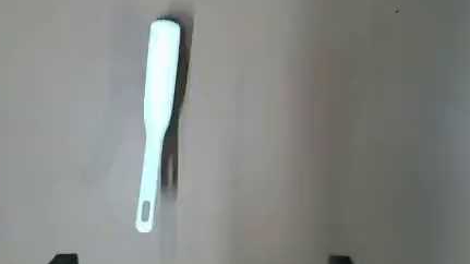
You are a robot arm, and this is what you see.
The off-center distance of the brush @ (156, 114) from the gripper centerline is 0.095 meters to the left.
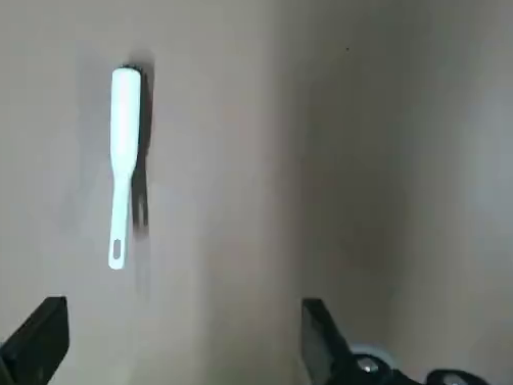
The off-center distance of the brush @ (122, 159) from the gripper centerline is 0.121 meters to the left.
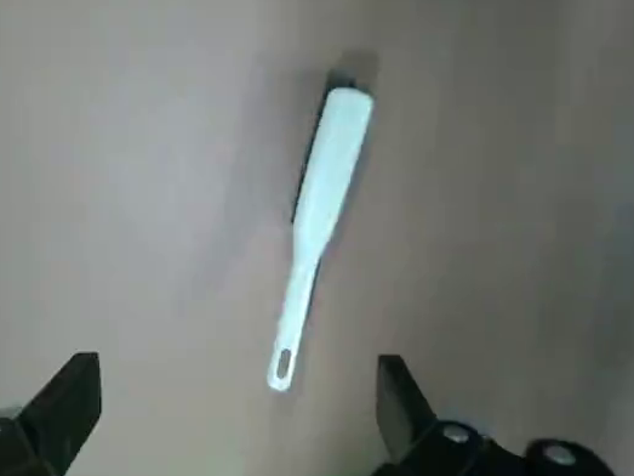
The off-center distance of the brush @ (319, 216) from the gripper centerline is 0.053 meters to the right.
